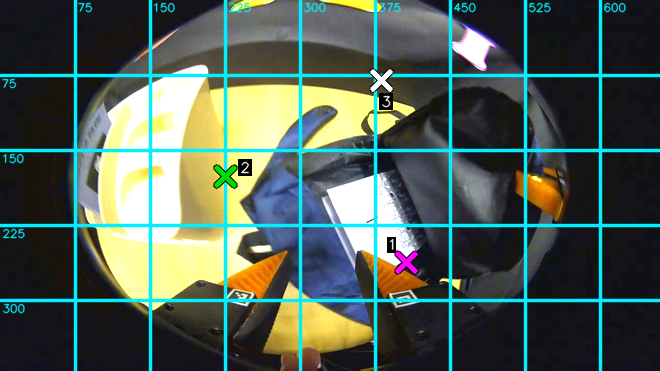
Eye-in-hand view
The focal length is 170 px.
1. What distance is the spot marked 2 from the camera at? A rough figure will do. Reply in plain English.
Its depth is about 25 cm.
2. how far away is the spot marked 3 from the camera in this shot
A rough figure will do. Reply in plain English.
That's 37 cm.
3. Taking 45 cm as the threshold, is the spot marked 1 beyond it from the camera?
no
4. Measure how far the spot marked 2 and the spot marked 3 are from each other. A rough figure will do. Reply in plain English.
50 cm
